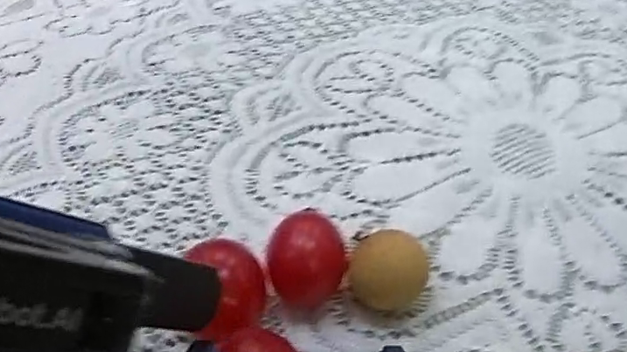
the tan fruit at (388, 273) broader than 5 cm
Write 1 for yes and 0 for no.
0
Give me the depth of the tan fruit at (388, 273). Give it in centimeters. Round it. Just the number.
20
